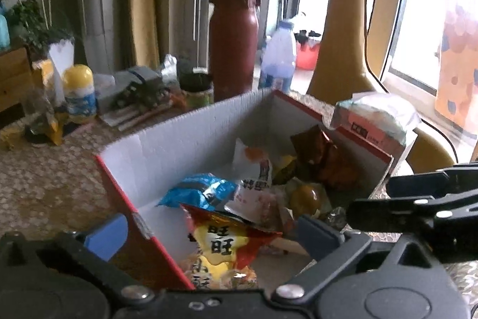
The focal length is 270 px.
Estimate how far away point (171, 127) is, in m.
0.301
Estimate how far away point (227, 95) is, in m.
0.524
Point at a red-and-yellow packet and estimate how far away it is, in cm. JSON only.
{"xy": [223, 238], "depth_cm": 22.1}
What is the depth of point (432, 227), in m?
0.079
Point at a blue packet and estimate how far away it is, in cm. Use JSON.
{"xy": [208, 192], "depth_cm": 29.2}
